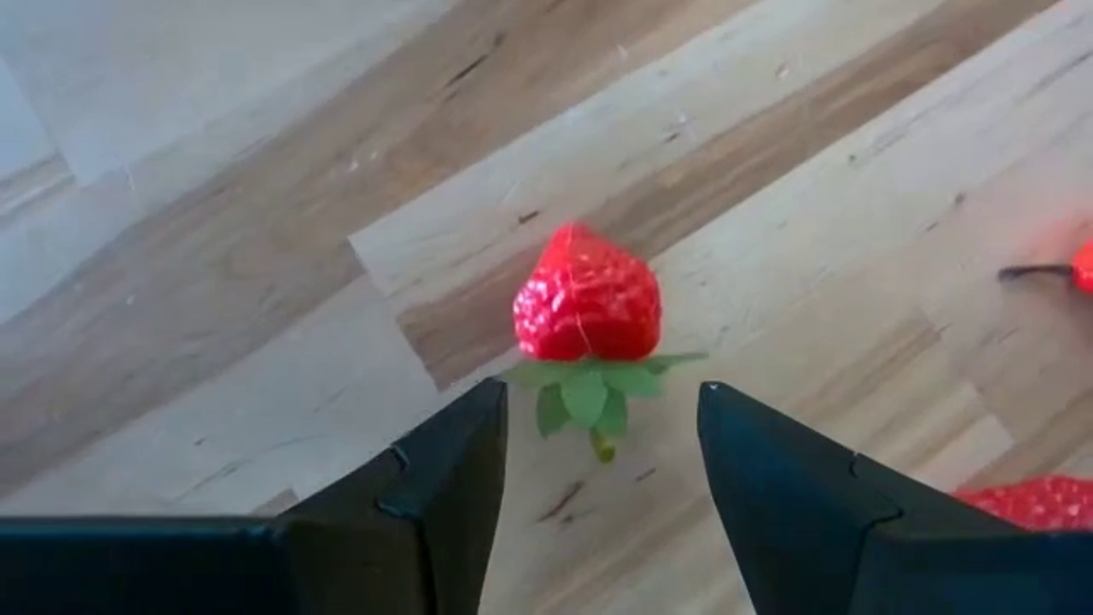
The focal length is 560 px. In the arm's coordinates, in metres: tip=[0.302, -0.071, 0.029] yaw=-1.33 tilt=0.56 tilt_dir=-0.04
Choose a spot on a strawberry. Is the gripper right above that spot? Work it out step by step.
Strawberry: pixel (586, 294)
Where the gripper would land: (576, 409)
Gap right in the image ≈ -0.004 m
Gap up in the image ≈ 0.023 m
Image right, in the arm's axes = (cos(yaw), sin(yaw)) = (cos(-1.33), sin(-1.33)) = (0.238, -0.971)
Image up, in the arm's axes = (-sin(yaw), cos(yaw)) = (0.971, 0.238)
Move = gap right × image right + gap up × image up = -0.004 × (0.238, -0.971) + 0.023 × (0.971, 0.238) = (0.021, 0.009) m
Target = tip + move = (0.302, -0.071) + (0.021, 0.009) = (0.323, -0.062) m
Distance to move = √(0.021² + 0.009²) = 0.023 m
Lined up (within 0.02 m)? 0.023 ≥ 0.02, so no
